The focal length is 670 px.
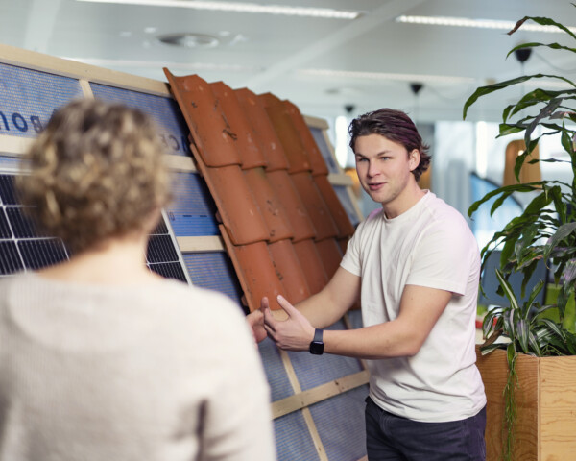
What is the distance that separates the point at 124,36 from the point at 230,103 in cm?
455

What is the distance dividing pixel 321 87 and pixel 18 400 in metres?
8.69

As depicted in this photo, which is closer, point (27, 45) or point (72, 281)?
point (72, 281)

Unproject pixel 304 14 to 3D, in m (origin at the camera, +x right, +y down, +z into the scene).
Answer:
(0.15, -1.90, 5.87)

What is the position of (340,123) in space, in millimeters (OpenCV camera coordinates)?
(924, -1891, 11766)

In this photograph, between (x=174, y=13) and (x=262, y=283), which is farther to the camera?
(x=174, y=13)

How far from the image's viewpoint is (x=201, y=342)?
826 millimetres

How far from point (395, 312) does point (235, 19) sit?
4.66 meters

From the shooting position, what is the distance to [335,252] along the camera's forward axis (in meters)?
2.71

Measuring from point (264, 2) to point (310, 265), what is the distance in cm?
357

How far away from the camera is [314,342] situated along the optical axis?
5.59ft

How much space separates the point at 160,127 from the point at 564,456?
1.68 metres

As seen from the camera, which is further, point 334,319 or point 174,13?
point 174,13

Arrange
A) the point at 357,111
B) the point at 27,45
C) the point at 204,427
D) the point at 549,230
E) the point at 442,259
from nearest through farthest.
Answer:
the point at 204,427 < the point at 442,259 < the point at 549,230 < the point at 27,45 < the point at 357,111

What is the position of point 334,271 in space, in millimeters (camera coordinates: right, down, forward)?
(184, 161, 2631)

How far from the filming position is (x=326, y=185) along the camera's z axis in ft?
9.34

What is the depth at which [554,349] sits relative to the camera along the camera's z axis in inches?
90.7

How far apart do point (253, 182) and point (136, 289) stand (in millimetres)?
1572

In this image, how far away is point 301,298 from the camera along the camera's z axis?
2.35 metres

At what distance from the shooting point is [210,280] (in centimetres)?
208

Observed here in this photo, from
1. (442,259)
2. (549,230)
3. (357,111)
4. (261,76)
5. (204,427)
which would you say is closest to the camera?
(204,427)

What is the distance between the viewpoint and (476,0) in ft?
17.5

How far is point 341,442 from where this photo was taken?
2297mm
